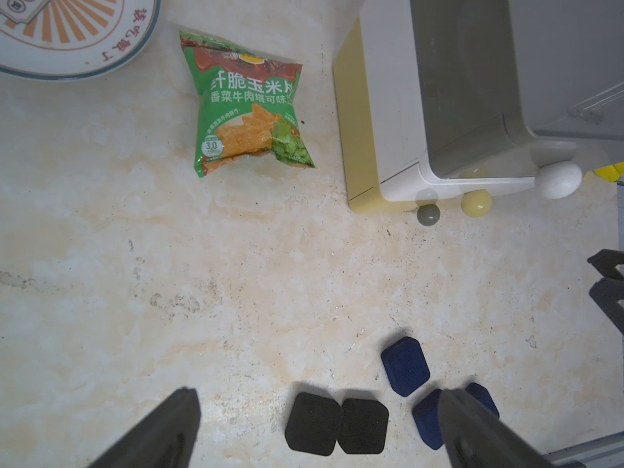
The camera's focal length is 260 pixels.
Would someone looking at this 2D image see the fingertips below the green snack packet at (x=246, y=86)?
yes
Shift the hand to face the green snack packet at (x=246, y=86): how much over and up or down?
left 64mm, up 105mm
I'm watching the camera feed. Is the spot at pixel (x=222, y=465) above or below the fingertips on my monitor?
below
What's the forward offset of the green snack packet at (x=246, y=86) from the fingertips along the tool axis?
235mm
